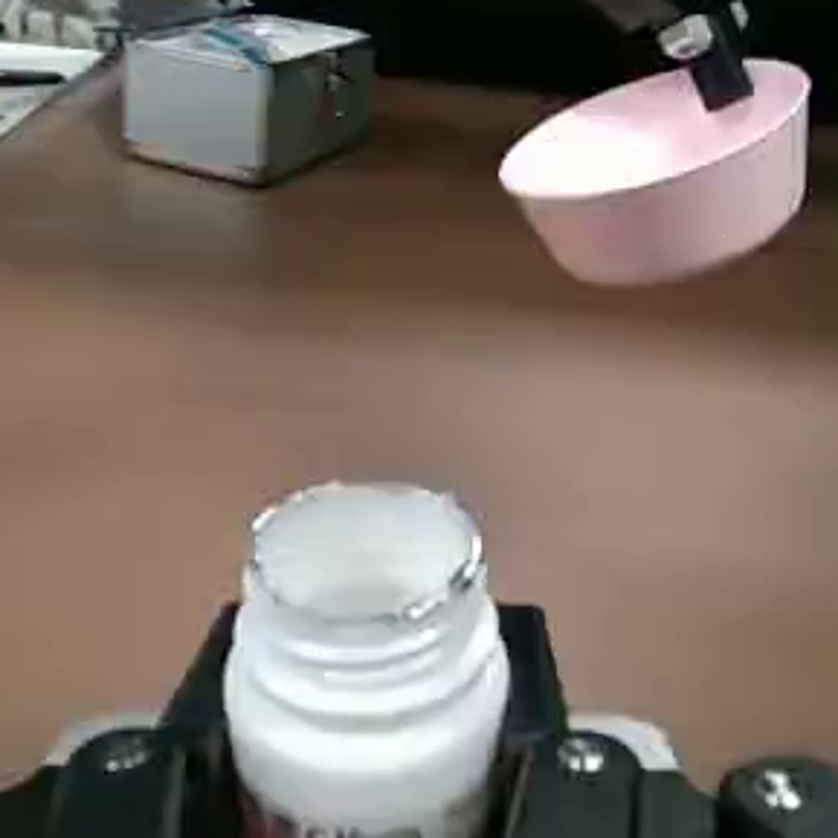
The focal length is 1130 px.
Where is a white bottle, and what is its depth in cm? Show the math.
Location: (366, 685)
Endpoints: (230, 730), (497, 730)
Apparent size = 497 - 230 = 267 px
Real size: about 2.9 cm
Distance from the camera = focal length * real size / apparent size = 1130 * 2.9 / 267 = 12.3 cm
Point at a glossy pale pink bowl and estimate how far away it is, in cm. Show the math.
Location: (645, 187)
Endpoints: (531, 223), (803, 132)
Apparent size = sqrt((803 - 531)^2 + (223 - 132)^2) = 287 px
Real size: about 10.6 cm
Distance from the camera = focal length * real size / apparent size = 1130 * 10.6 / 287 = 41.7 cm
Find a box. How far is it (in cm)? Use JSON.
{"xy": [239, 94], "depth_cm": 104.2}
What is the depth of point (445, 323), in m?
0.83
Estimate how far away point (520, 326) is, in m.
0.84
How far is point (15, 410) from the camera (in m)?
0.64
